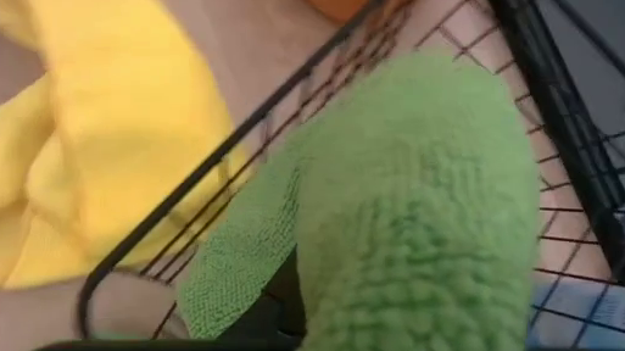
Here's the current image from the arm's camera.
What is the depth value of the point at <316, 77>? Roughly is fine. 12in
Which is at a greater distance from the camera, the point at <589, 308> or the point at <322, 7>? the point at <322, 7>
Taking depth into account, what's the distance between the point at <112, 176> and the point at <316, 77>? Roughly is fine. 7in
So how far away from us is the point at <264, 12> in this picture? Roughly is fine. 12in
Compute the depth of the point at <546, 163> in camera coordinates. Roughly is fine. 14in
